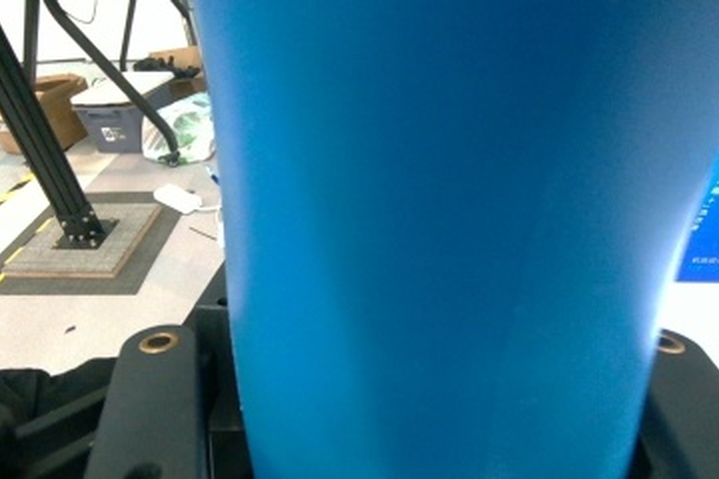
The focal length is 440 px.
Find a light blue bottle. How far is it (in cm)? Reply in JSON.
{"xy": [470, 144], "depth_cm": 4.0}
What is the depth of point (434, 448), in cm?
5.5
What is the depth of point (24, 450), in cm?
6.5
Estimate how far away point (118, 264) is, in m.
1.492
